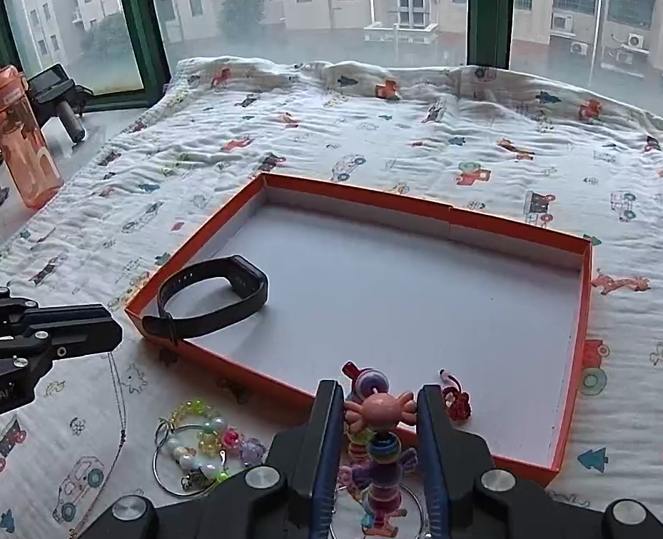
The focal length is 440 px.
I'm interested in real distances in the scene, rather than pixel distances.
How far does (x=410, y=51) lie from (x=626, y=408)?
53.6 centimetres

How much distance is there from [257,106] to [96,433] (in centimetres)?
48.1

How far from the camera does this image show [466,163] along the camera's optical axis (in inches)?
16.79

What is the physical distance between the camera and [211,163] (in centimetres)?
50.5

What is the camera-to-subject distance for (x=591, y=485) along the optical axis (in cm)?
18.7

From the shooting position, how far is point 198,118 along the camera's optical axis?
605mm

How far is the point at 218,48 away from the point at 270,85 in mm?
167

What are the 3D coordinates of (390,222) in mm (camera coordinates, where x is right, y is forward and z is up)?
(50, 369, 40)

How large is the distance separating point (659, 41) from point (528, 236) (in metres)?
0.388

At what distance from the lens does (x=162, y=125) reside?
612 millimetres

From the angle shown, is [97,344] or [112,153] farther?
[112,153]

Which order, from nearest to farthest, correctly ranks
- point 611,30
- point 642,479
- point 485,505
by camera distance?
point 485,505 → point 642,479 → point 611,30

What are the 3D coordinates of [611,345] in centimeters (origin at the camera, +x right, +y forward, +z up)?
(18.9, 25.1, -5.1)

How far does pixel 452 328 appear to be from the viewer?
0.927 feet

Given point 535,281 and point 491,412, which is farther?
point 535,281

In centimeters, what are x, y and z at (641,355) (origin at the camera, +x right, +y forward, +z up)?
(20.8, 23.9, -5.8)

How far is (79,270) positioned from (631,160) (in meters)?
0.603

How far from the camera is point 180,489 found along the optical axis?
0.223 m

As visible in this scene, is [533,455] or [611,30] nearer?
[533,455]

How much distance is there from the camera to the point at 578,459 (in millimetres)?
201

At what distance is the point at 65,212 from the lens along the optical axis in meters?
0.489

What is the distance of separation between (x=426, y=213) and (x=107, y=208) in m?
0.364

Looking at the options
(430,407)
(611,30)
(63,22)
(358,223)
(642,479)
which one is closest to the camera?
(430,407)
